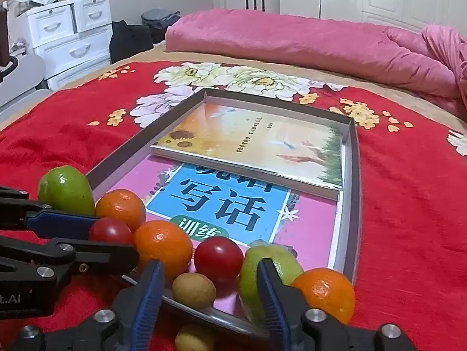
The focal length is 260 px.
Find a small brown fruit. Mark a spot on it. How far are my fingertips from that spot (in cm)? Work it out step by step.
Where the fingertips would meet: pixel (214, 269), depth: about 12.9 cm
Small brown fruit: pixel (194, 291), depth: about 14.2 cm
Ahead = object depth - fingertip depth = 14.2 - 12.9 = 1.3 cm
Right of the fingertips: about -1.1 cm
Down from the fingertips: about 1.7 cm
Straight-line distance = sqrt(ahead^2 + right^2 + down^2) = sqrt(1.3^2 + (-1.1)^2 + 1.7^2) = 2.4 cm
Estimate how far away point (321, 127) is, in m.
0.32
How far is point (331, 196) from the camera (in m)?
0.23
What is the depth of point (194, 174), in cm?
25.8
